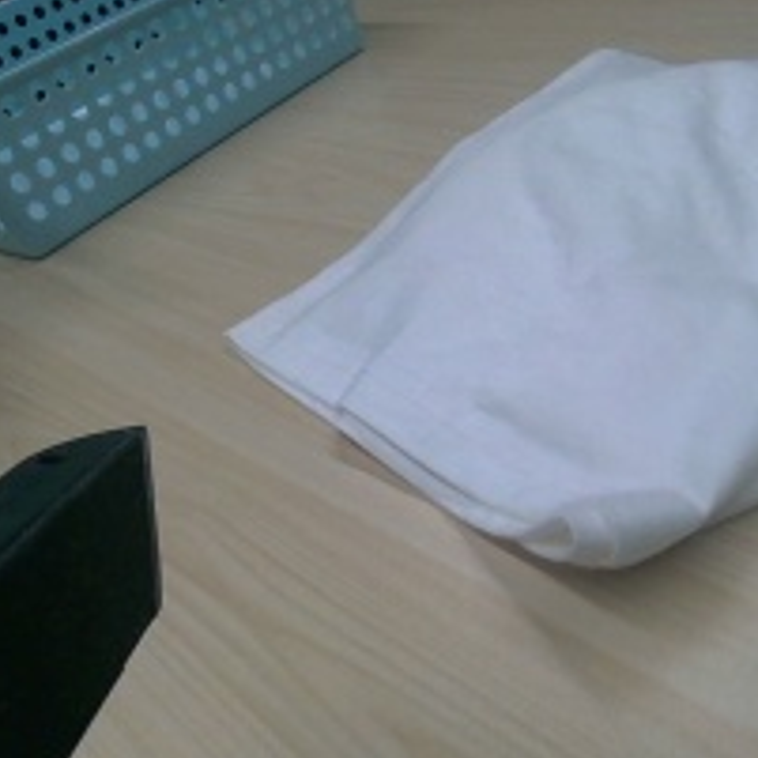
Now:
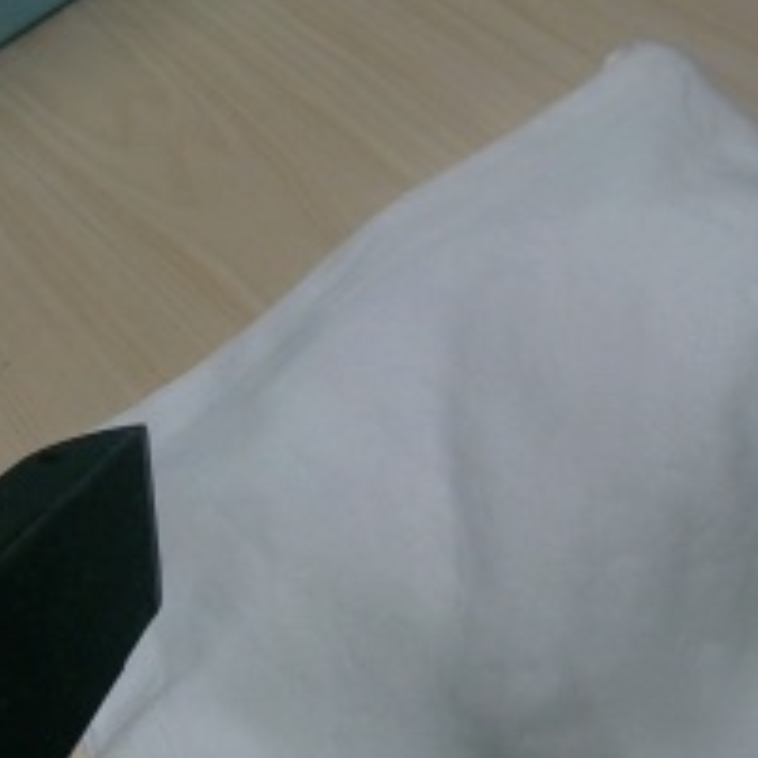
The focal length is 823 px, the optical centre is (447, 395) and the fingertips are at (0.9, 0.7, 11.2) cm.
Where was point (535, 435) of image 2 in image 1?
[583, 170]
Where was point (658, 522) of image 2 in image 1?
[669, 186]
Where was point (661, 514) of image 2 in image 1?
[670, 182]
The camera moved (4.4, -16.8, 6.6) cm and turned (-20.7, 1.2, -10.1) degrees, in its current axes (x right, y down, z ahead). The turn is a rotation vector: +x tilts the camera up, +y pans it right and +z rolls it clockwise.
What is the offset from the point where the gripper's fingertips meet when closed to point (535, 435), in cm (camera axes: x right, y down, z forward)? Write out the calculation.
In image 1: (583, 170)
Lens distortion: small
With the camera's turn undone = (583, 170) rotated by (20.7, -1.2, 10.1) degrees = (662, -165)
Parallax in y = -165 - 435 = -600 px
Pixels from centre = -165 - 395 = -560 px
Depth = (focal length · move down - pixels from centre · move ahead) / parallax = (823 · (-16.8) - (-560) · 6.6) / (-600) = (-13826.4 - (-3696)) / (-600) = -10130.4 / (-600) = 16.9 cm
Right of the camera = (x - centre x) · depth / focal length = (535 - 447) · 16.9 / 823 = 1.8 cm
Down from the camera = (y - centre y) · depth / focal length = (435 - 395) · 16.9 / 823 = 0.8 cm
From the fingertips = (right, down, depth) - fingertips = (1.8, 0.8, 16.9) - (0.9, 0.7, 11.2) = (0.9, 0.1, 5.7) cm
Between the fingers? no
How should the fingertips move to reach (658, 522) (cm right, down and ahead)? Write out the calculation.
In image 1: (669, 186)
Lens distortion: small
With the camera's turn undone = (669, 186) rotated by (20.7, -1.2, 10.1) degrees = (754, -123)
Parallax in y = -123 - 522 = -645 px
Pixels from centre = -123 - 395 = -518 px
Depth = (focal length · move down - pixels from centre · move ahead) / parallax = (823 · (-16.8) - (-518) · 6.6) / (-645) = (-13826.4 - (-3418.8)) / (-645) = -10407.6 / (-645) = 16.1 cm
Right of the camera = (x - centre x) · depth / focal length = (658 - 447) · 16.1 / 823 = 4.1 cm
Down from the camera = (y - centre y) · depth / focal length = (522 - 395) · 16.1 / 823 = 2.5 cm
From the fingertips = (right, down, depth) - fingertips = (4.1, 2.5, 16.1) - (0.9, 0.7, 11.2) = (3.2, 1.8, 4.9) cm
Between the fingers? no
